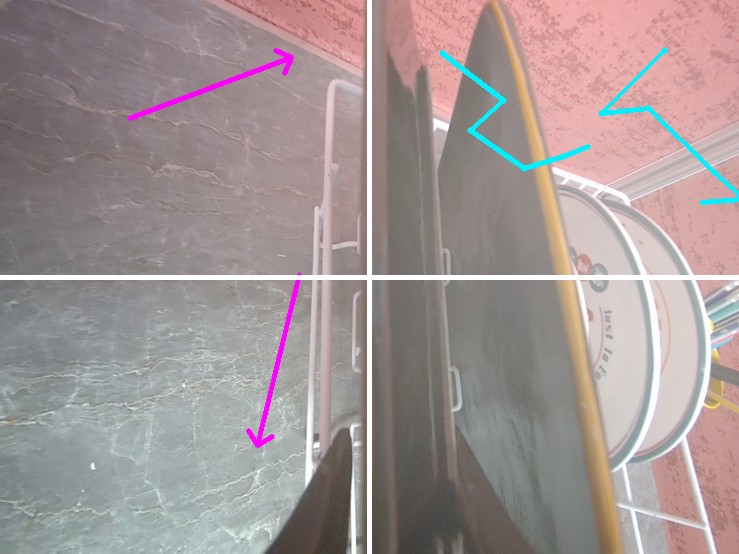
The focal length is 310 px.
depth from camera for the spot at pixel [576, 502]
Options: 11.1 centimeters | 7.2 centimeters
7.2 centimeters
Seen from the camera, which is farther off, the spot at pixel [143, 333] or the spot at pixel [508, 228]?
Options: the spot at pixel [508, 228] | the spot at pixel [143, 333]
the spot at pixel [143, 333]
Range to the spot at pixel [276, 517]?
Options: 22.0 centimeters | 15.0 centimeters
22.0 centimeters
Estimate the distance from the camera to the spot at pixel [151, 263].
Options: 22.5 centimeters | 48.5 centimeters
22.5 centimeters
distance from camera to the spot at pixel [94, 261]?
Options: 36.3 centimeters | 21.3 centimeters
21.3 centimeters
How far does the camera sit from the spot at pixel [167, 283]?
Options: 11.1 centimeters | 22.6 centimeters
22.6 centimeters
